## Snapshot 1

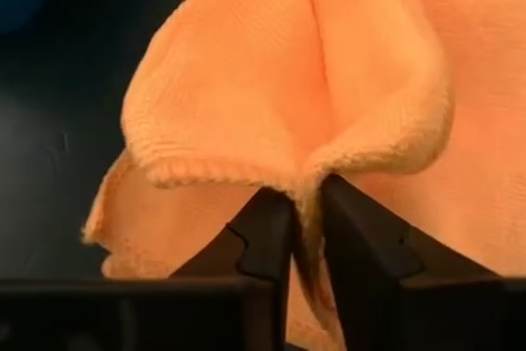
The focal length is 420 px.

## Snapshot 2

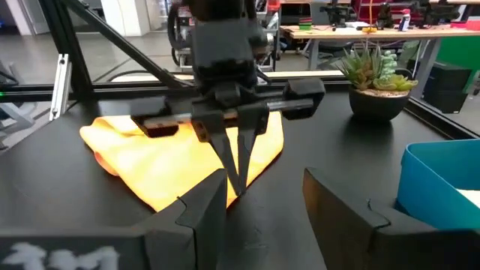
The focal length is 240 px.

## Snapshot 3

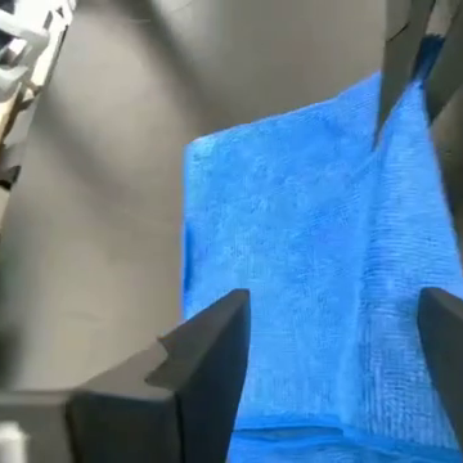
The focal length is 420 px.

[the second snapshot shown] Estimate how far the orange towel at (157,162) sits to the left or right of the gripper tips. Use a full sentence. The TCP must translate sideways to align with the orange towel at (157,162), by 13 centimetres to the left.
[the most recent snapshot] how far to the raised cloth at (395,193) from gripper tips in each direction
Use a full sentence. The TCP reaches the raised cloth at (395,193) after a tool-frame translation of 2 centimetres to the right, 2 centimetres up and 3 centimetres forward.
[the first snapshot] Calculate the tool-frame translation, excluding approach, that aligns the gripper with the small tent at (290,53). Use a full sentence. The end effector points straight at the small tent at (290,53) after shifting 0 centimetres to the left and 3 centimetres up.
